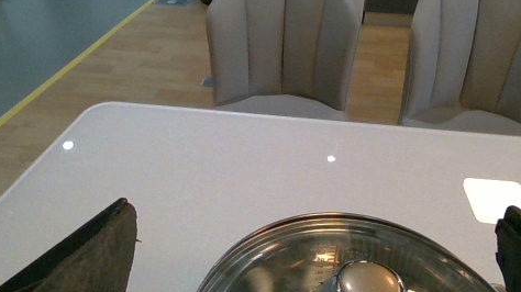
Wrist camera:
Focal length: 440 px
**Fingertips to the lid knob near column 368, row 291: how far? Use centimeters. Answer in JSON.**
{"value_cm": 18.6}

